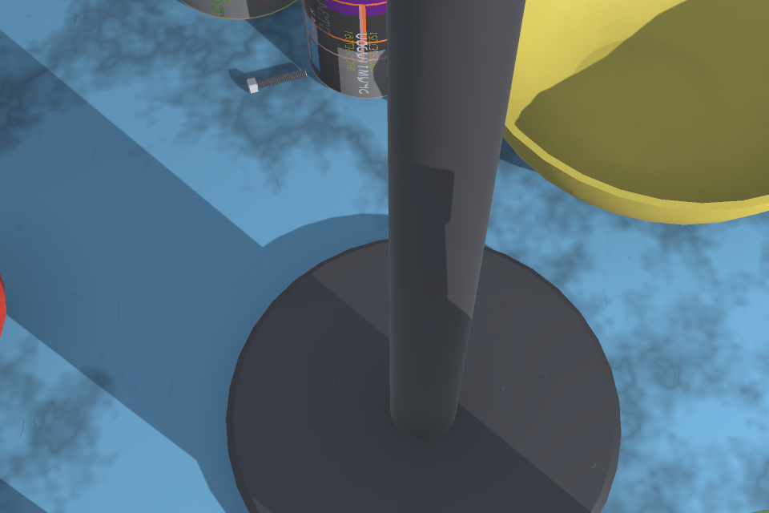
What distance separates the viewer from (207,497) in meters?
0.381

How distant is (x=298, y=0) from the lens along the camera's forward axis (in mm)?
482

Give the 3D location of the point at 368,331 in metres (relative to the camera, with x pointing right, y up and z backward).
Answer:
(-0.006, -0.028, -0.394)

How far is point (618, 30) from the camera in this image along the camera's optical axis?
1.532ft

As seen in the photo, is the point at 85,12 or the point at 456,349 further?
the point at 85,12

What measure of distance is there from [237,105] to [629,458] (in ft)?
0.716

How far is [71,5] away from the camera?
482mm

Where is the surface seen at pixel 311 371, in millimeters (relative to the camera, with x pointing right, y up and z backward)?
(-27, -42, -387)

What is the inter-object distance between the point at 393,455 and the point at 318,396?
35mm

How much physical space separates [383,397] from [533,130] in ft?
0.430

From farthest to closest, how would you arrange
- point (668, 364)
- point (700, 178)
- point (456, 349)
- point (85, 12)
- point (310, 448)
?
point (85, 12), point (700, 178), point (668, 364), point (310, 448), point (456, 349)

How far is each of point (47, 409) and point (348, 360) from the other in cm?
11.5

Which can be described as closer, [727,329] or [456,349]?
[456,349]

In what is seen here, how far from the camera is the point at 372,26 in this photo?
410 mm

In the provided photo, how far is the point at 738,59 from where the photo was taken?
45.8 cm

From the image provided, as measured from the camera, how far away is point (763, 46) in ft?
1.484

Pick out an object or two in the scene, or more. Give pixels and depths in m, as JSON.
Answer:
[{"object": "bolt", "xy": [274, 80], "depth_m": 0.457}]

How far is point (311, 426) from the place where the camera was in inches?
14.89
